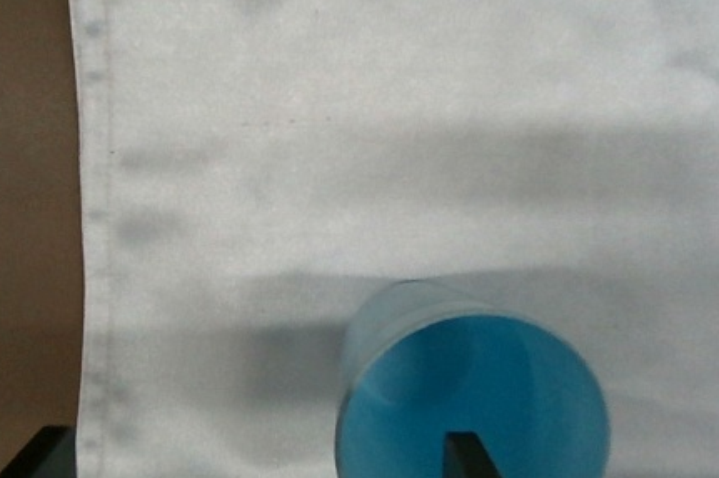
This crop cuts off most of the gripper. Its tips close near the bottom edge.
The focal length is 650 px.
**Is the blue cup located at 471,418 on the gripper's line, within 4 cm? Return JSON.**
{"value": false}

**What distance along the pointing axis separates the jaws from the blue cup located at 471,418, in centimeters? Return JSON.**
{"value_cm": 8}

